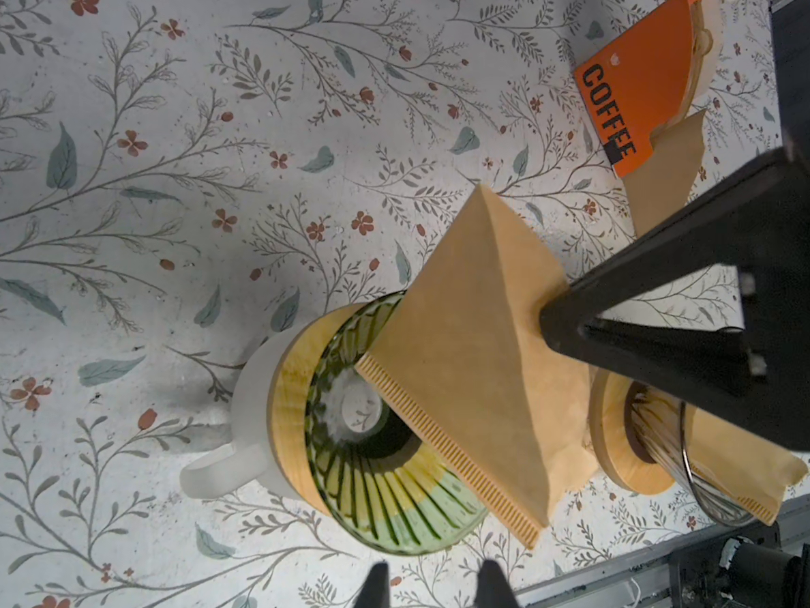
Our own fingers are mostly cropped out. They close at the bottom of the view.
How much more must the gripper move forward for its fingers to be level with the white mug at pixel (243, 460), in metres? Roughly 0.111 m.
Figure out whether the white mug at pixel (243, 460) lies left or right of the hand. For the white mug at pixel (243, 460), it's left.
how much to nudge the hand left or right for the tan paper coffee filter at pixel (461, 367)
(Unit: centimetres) Should be 1.2 cm right.
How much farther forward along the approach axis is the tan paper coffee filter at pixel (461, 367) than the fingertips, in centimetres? Roughly 8.0 cm ahead of the tips.
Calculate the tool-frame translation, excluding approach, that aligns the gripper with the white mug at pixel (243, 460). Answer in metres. Move 0.089 m left and 0.066 m down.
